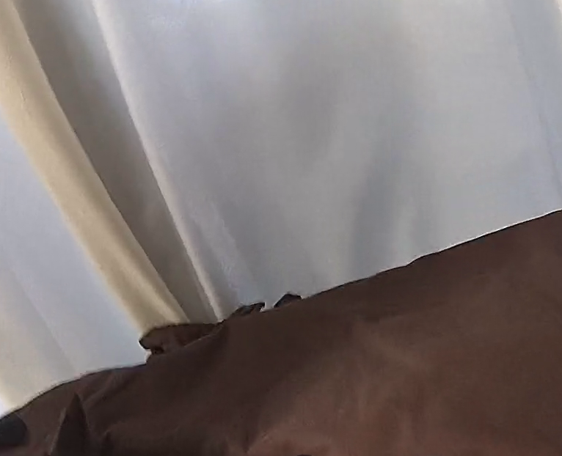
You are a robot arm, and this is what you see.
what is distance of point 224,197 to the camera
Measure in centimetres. Looks like 41.0 cm.
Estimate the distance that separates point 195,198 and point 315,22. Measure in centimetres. Looks like 15.5 cm.
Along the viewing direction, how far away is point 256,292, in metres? About 0.436 m from the camera.
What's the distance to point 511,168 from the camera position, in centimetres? I'd estimate 37.1 cm.
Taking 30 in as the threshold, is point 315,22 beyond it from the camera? No
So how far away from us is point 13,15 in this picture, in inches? Approximately 14.0 in.
